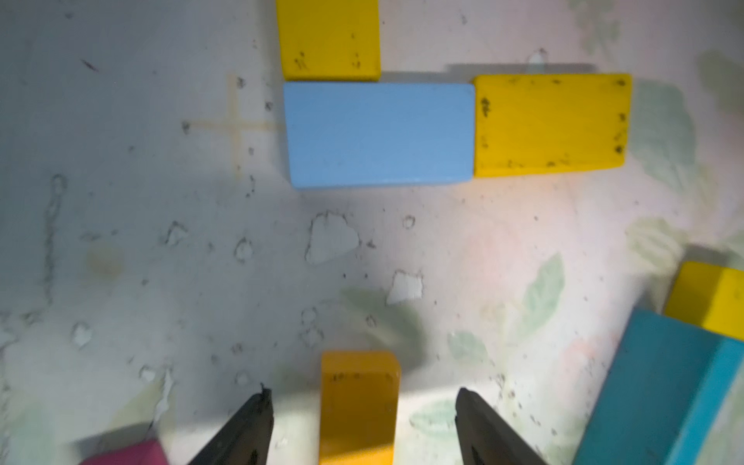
the light blue block seen at (368, 133) tip-to-tip length: 2.3 inches
point-to-point distance the light blue block seen at (368, 133)–the orange-yellow block seen at (360, 384): 3.1 inches
